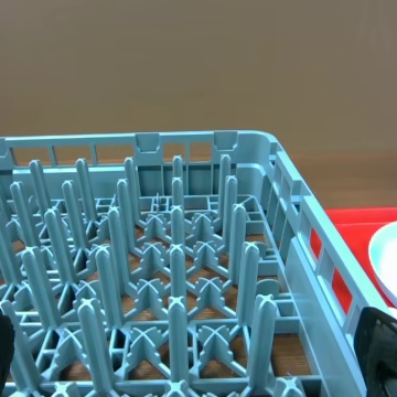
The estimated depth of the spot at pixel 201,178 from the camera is 45.9 centimeters.
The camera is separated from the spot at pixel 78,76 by 54.8 centimeters.
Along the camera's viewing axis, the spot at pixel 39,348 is 27.0 centimeters out.
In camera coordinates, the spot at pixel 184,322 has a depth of 20.7 centimeters.
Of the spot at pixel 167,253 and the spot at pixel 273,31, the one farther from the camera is the spot at pixel 273,31.
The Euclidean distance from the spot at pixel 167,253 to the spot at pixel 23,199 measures 15.0 centimeters.
